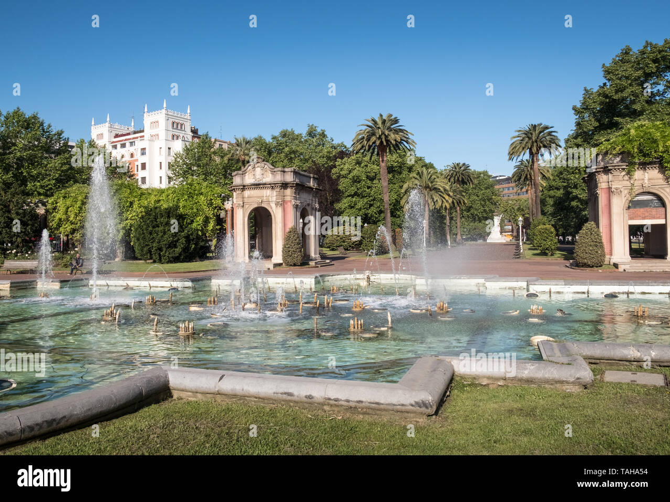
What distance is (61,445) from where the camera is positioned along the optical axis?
199 inches

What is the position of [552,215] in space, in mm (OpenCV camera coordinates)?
(26812, -4449, 60693)

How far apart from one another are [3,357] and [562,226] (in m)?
54.9

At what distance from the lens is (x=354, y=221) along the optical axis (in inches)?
2311

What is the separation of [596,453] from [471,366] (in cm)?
285

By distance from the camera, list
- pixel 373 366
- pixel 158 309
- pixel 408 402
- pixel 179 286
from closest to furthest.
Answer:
pixel 408 402 → pixel 373 366 → pixel 158 309 → pixel 179 286

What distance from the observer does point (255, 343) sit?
11772 mm

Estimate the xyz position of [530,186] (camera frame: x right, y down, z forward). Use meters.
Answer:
(29.06, -9.65, 73.02)

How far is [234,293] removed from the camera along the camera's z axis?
2204cm

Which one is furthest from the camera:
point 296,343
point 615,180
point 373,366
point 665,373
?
point 615,180

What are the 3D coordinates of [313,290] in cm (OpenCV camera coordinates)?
(-102, 188, 2325)

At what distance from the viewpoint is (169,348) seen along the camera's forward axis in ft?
37.2

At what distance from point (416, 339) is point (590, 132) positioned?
36730 mm

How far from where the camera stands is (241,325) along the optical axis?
14.2m

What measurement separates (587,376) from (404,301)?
11.9 meters

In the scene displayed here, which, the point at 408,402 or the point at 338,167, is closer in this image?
the point at 408,402

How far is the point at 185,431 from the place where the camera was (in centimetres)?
542

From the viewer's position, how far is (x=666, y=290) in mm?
18702

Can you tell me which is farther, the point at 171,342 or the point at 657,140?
the point at 657,140

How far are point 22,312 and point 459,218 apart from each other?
230 ft

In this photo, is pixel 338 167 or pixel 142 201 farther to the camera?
pixel 338 167

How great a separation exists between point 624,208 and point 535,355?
25.7 metres

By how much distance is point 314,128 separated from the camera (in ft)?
255
